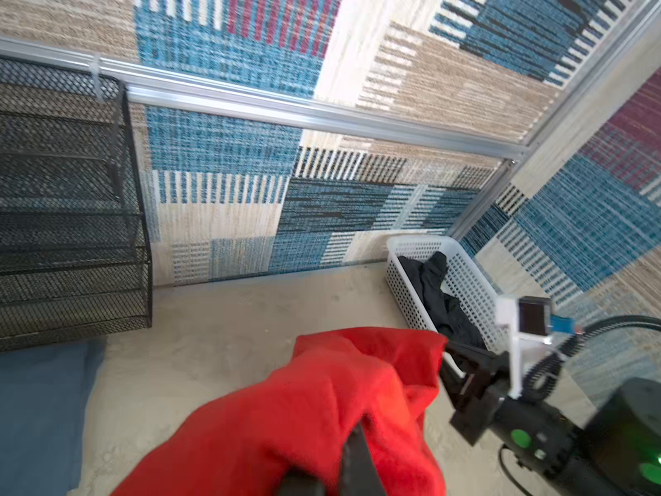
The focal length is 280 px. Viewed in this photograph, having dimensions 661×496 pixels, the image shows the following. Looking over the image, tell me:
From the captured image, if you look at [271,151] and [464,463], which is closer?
[271,151]

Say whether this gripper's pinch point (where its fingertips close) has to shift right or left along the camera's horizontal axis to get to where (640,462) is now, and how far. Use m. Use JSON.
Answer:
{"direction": "right", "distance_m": 0.218}

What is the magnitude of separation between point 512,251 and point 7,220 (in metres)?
0.981

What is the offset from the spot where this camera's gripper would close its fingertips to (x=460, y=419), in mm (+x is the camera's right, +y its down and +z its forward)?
(137, 119, 200)

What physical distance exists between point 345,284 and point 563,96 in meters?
0.618

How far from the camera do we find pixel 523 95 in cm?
55.0

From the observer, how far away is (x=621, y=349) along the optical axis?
1.830ft

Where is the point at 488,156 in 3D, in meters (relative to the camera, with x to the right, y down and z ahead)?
(0.352, -0.192, 0.613)

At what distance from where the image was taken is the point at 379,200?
0.644 metres

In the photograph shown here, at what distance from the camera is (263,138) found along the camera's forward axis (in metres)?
0.428

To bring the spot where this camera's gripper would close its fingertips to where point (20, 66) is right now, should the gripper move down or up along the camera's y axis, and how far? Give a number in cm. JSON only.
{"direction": "up", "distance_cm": 20.3}

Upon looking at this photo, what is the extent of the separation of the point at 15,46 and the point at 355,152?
42.9 cm

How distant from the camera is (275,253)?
638 mm

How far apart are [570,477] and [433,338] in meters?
0.151

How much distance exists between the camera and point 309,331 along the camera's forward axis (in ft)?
1.967

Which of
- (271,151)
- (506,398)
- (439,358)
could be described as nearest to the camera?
(506,398)

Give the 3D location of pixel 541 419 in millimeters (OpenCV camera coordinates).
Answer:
(198, 150, 266)

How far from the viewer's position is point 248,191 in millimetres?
491

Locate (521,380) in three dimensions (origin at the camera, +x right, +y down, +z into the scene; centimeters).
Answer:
(18.8, 12.2, 27.7)

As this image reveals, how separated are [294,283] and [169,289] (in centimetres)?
26.0

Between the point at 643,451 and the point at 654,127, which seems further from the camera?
the point at 654,127

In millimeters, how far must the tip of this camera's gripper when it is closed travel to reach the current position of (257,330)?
501

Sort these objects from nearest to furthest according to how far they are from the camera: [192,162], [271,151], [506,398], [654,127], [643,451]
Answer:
[643,451] → [506,398] → [192,162] → [271,151] → [654,127]

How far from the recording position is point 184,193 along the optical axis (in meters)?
0.449

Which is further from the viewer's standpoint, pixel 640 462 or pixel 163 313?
pixel 163 313

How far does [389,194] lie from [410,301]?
0.243m

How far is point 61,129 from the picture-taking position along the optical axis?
0.295 m
